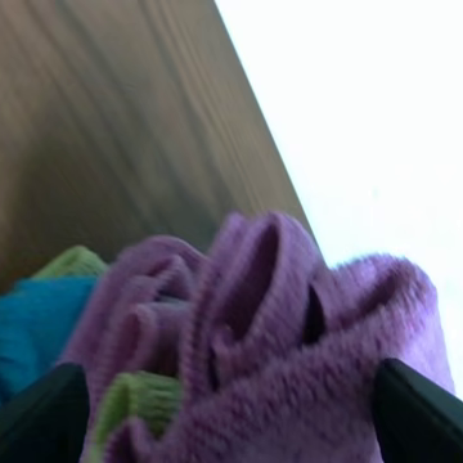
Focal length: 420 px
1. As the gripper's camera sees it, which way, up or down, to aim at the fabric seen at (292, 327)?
up
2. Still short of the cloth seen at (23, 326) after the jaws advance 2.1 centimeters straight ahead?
yes
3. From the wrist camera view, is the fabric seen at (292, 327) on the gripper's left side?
no
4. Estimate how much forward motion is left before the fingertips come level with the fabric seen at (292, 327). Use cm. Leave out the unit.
0.5
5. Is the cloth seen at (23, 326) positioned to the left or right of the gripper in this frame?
left
